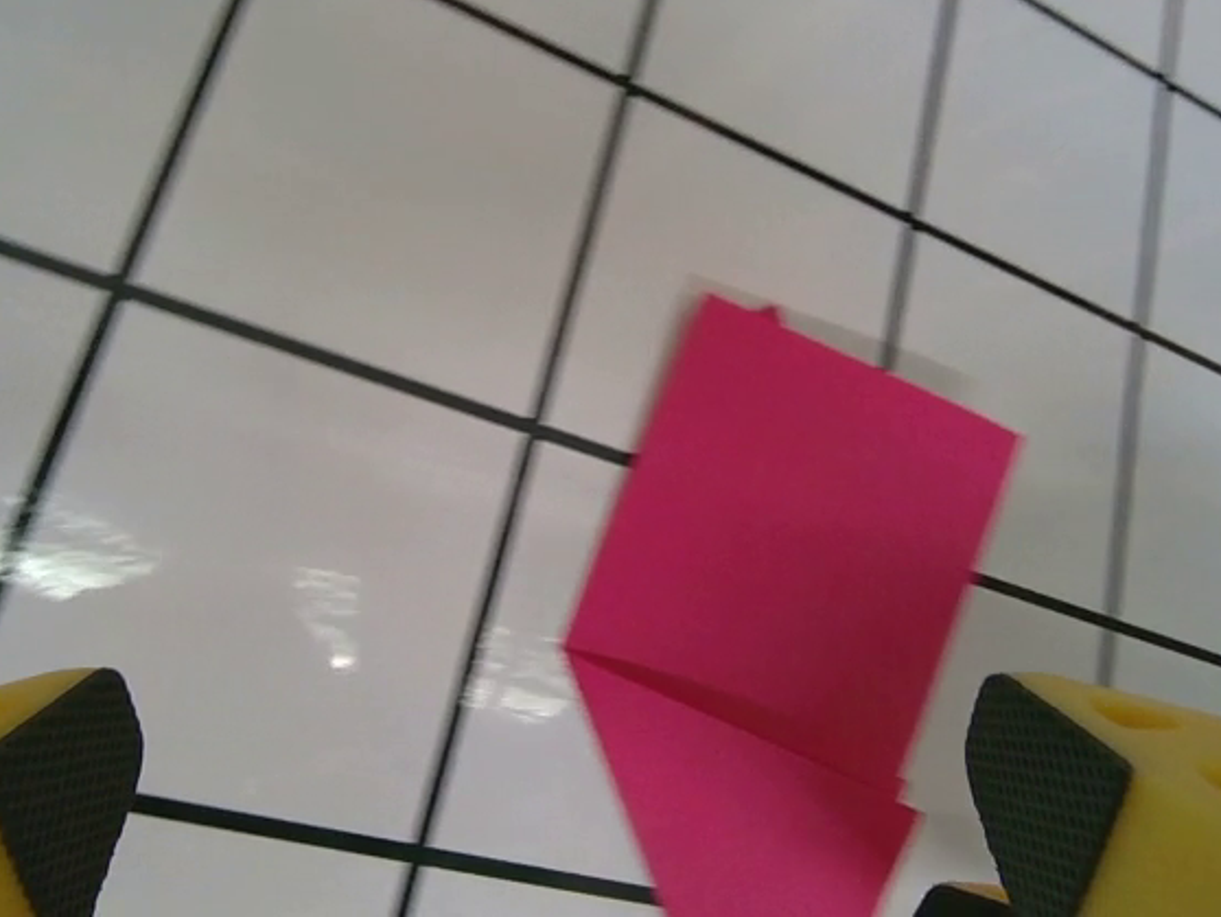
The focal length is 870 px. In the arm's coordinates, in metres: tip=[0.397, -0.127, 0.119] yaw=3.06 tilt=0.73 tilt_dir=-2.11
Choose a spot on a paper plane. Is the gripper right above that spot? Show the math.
Paper plane: pixel (786, 589)
Where the gripper would land: (370, 628)
Offset right in the image ≈ 0.108 m
Offset up in the image ≈ 0.007 m
Image right, in the arm's axes = (cos(yaw), sin(yaw)) = (cos(3.06), sin(3.06)) = (-0.997, 0.082)
Image up, in the arm's axes = (-sin(yaw), cos(yaw)) = (-0.082, -0.997)
Move = offset right × image right + offset up × image up = 0.108 × (-0.997, 0.082) + 0.007 × (-0.082, -0.997) = (-0.108, 0.002) m
Goal = tip + move = (0.397, -0.127) + (-0.108, 0.002) = (0.289, -0.125) m
Distance to move = √((-0.108)² + 0.002²) = 0.108 m
Lined up (within 0.02 m)? 0.108 ≥ 0.02, so no
